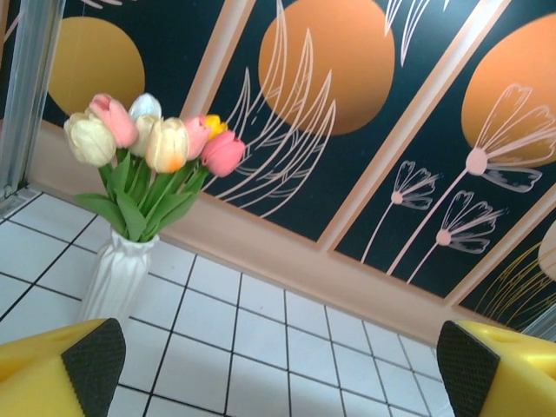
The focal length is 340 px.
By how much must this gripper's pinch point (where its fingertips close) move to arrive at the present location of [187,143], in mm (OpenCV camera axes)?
(-76, -90, 193)

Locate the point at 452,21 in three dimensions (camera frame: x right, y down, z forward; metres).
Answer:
(0.279, -0.300, 0.539)

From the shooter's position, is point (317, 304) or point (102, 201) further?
point (317, 304)

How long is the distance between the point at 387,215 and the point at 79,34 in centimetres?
63.3

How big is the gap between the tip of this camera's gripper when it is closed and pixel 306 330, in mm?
599

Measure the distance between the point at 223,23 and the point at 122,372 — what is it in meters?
0.522

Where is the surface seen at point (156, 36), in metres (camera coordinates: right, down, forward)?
(-0.191, -0.277, 0.544)

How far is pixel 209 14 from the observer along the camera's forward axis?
0.531 m

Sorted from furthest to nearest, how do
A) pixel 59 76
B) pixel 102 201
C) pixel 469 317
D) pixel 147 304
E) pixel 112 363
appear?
pixel 469 317 > pixel 59 76 > pixel 147 304 > pixel 102 201 > pixel 112 363

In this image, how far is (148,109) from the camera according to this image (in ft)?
1.155

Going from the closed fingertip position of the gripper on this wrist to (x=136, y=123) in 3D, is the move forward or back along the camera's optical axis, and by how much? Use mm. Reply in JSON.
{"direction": "forward", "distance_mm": 219}

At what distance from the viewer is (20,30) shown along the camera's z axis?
1.624 feet

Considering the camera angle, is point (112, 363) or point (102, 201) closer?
point (112, 363)

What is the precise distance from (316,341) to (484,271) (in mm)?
428

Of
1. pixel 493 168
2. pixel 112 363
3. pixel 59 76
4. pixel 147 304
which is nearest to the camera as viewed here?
pixel 112 363

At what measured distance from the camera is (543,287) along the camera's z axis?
0.795 m

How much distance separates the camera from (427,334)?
2.767 feet

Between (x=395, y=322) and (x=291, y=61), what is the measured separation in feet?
2.075

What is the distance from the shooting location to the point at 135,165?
12.30 inches

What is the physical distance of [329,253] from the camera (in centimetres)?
73.9

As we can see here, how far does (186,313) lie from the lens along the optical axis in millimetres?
553

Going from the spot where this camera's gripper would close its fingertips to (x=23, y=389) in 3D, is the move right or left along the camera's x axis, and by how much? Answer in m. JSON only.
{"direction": "left", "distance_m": 0.046}

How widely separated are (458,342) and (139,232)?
1.052 ft

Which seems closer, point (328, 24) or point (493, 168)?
point (328, 24)

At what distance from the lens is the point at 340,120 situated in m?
0.610

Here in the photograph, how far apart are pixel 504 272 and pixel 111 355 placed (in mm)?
889

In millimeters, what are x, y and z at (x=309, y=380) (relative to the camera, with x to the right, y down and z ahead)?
(55, 279, 560)
